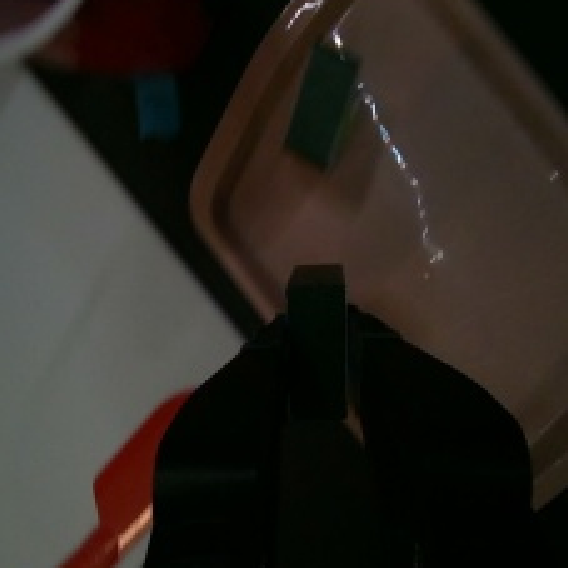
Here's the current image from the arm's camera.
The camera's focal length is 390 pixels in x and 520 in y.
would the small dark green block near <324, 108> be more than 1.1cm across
yes
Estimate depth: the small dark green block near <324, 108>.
19.6cm
